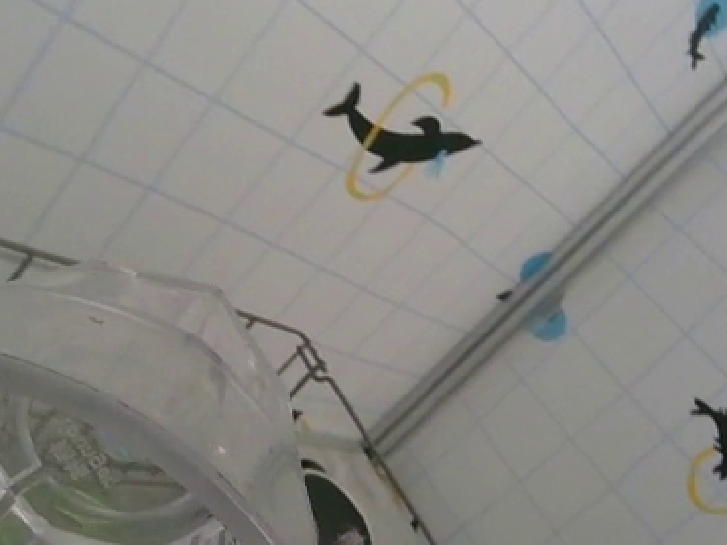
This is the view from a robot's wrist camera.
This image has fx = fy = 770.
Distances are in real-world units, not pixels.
dist the point at (333,32) to the point at (95,18)? Answer: The distance is about 17.6 centimeters.
Compared to the point at (174,241), how much farther from the lens is the point at (333,359)? Answer: Something like 23.5 centimeters.
how far away is the point at (712,65) from the point at (485,329) Answer: 37.4 centimeters
Quick one: the point at (95,18) or the point at (471,73), which is farther out from the camera? Answer: The point at (471,73) lies farther out.
I'd like to know the distance between the point at (333,359) and the point at (471,73). Answer: It's about 34.6 centimeters.
Can you see whether the point at (485,329) or the point at (333,32) is farther from the camera? Answer: It's the point at (485,329).
What is the distance between the camera and the point at (712,65)? Answer: The camera is 84.6 centimeters from the point at (712,65).
